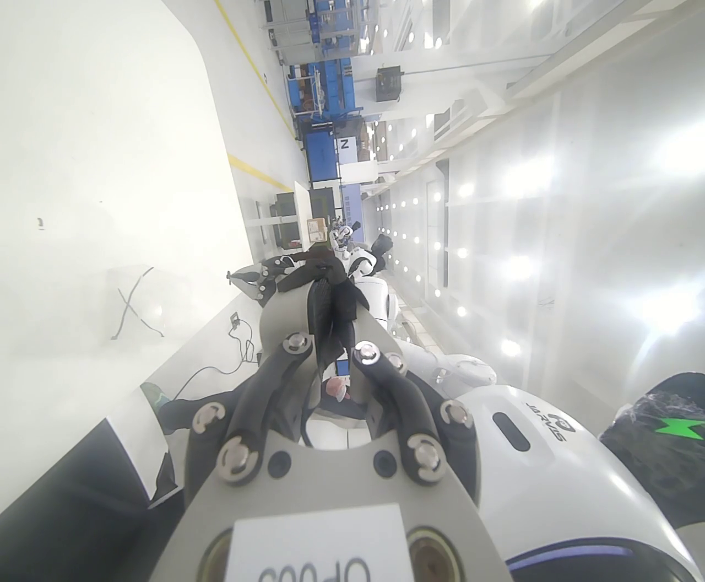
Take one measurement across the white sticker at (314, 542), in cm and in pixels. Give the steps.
Real size ≈ 3.4 cm
Edges: (231, 542), (406, 542)
Size in the image = 406 - 231 = 175 px
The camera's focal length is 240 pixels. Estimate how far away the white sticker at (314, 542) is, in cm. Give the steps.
Depth = focal length × real size / size in the image = 240 × 3.4 / 175 = 4.7 cm
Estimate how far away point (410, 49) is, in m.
4.974
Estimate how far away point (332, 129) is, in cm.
566.3
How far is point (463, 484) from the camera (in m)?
0.061
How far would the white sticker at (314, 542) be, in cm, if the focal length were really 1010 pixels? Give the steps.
Depth = focal length × real size / size in the image = 1010 × 3.4 / 175 = 19.6 cm
